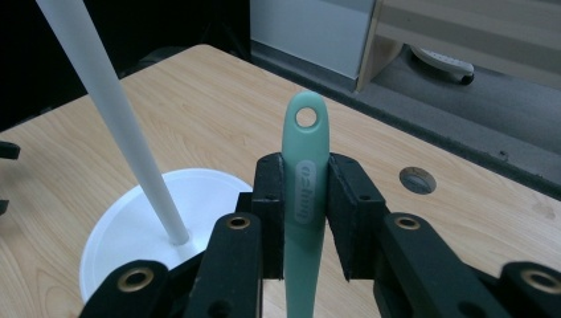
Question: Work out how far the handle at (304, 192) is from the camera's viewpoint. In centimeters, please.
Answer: 10.3

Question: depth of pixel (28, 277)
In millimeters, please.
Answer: 301

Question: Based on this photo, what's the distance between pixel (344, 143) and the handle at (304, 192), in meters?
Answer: 0.357

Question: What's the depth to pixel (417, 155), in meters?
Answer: 0.432

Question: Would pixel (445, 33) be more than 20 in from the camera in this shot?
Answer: Yes

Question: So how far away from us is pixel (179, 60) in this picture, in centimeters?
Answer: 61.9

